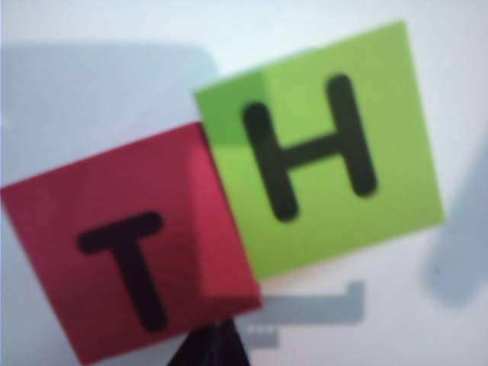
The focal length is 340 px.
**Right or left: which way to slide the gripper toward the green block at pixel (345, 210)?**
right

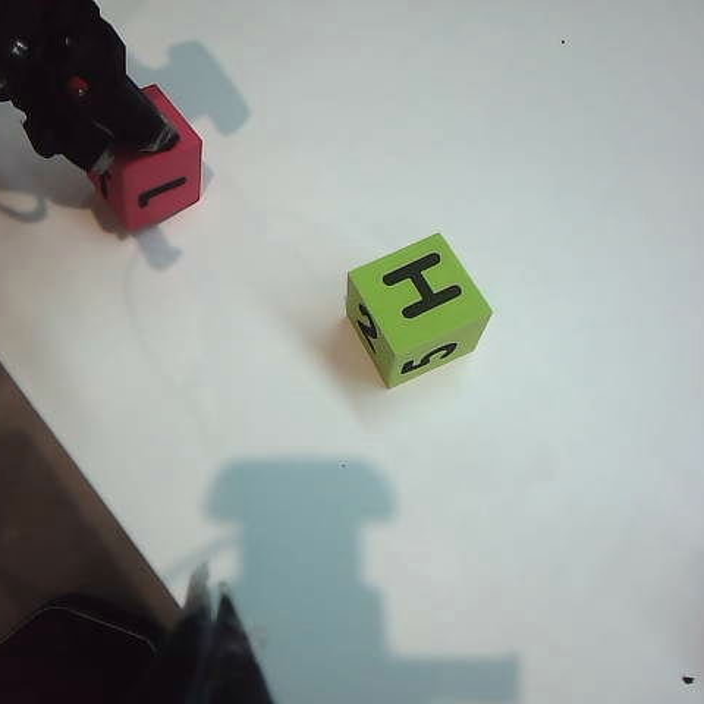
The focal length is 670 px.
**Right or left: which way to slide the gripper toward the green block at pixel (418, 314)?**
right

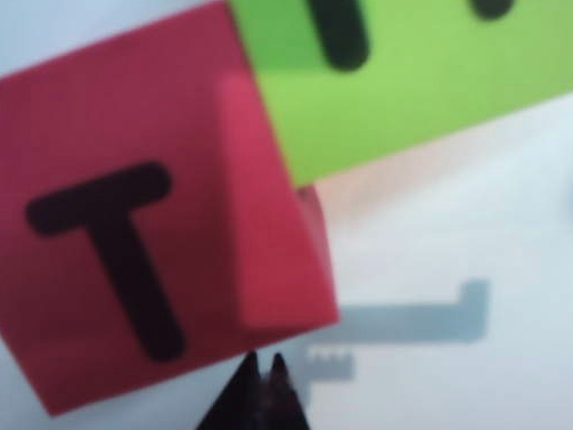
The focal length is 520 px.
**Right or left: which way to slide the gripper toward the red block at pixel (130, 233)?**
left

